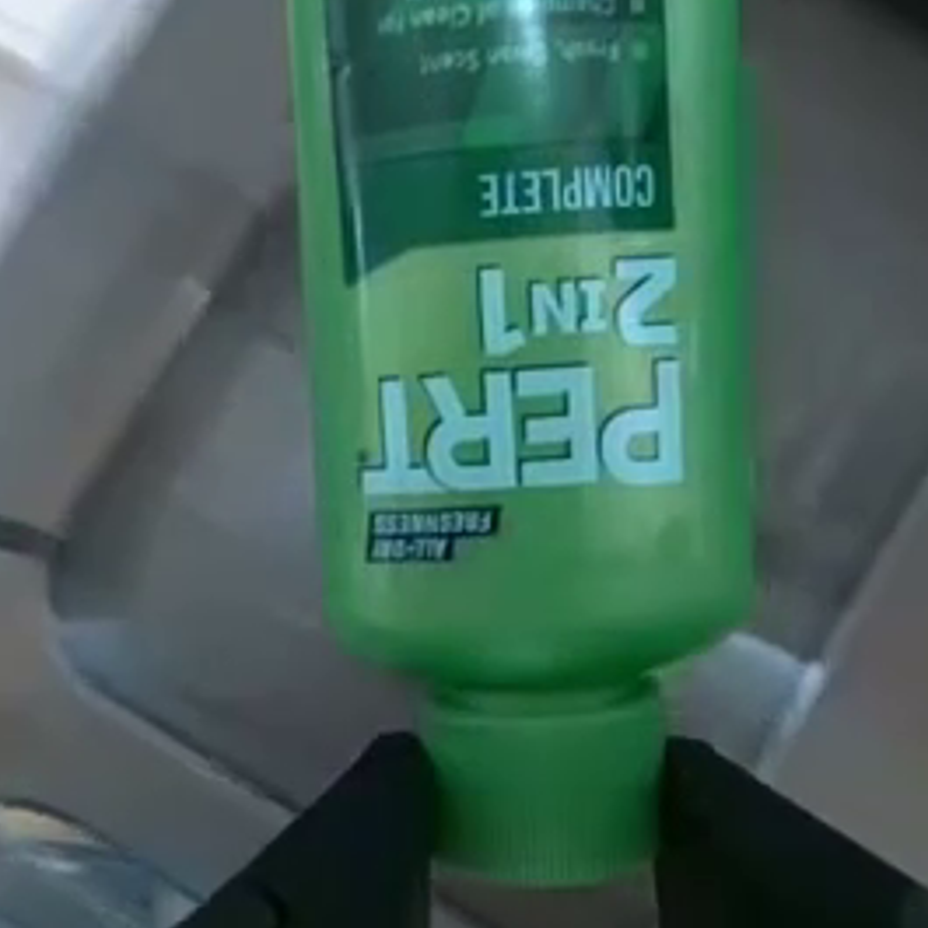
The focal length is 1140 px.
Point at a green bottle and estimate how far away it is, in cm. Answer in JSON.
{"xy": [516, 78], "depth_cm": 7.9}
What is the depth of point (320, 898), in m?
0.072
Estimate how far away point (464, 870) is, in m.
0.094
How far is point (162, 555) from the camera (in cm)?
19.1
